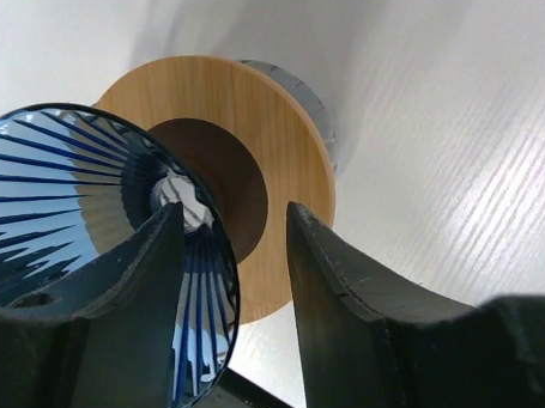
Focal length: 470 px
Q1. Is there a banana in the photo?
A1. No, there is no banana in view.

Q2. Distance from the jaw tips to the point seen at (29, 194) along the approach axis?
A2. 1.0 cm

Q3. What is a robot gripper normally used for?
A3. Grasping and moving objects

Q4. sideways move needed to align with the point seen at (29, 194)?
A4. 7.0 cm left

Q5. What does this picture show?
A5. Black gripper fingers are next to a dark-rimmed, ribbed bluish see-through object, above a round wood-coloured disc with a brown centre on a pale surface.

